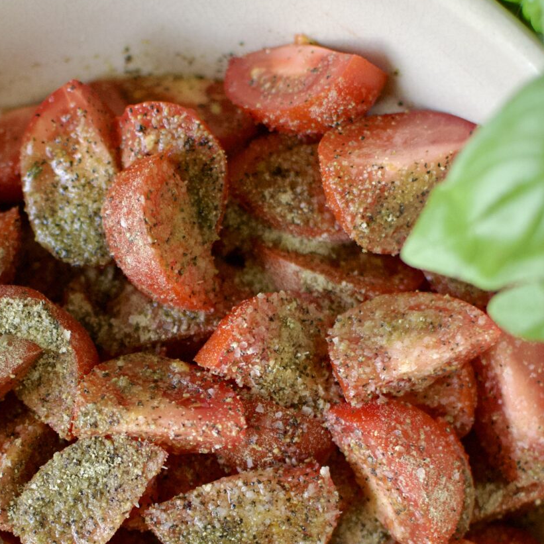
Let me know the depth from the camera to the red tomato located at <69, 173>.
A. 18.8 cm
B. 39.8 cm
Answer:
B
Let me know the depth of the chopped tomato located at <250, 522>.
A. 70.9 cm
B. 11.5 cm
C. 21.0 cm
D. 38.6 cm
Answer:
D
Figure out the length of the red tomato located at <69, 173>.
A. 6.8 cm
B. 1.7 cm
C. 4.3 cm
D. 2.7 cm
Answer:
C
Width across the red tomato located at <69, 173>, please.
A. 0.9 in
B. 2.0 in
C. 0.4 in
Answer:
A
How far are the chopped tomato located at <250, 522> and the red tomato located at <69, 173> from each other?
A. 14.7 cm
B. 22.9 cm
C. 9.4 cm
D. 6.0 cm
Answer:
C
